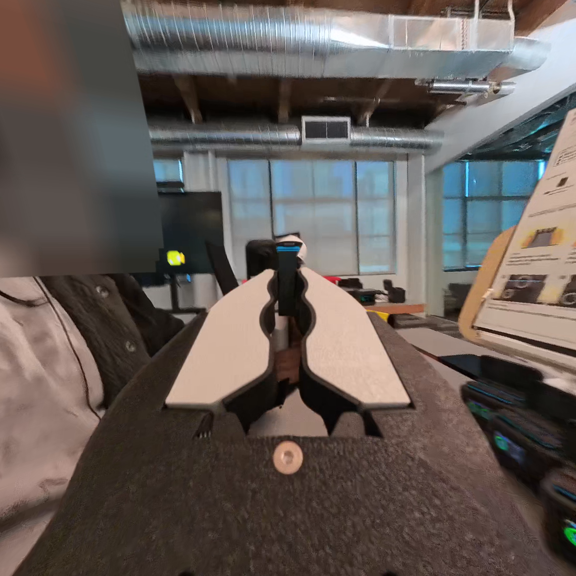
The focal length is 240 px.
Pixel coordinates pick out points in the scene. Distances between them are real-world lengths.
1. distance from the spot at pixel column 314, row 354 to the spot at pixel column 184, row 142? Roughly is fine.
I get 410 centimetres.
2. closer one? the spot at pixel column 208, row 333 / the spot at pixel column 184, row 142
Should be the spot at pixel column 208, row 333.
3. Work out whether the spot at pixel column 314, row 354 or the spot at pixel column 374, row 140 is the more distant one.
the spot at pixel column 374, row 140
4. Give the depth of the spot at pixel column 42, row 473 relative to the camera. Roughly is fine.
Close to 18 centimetres.
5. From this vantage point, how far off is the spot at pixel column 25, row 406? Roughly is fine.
The depth is 19 centimetres.
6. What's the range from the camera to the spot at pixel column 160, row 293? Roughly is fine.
The camera is 347 centimetres from the spot at pixel column 160, row 293.
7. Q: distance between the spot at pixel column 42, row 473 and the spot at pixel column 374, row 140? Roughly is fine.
Roughly 434 centimetres in a straight line.
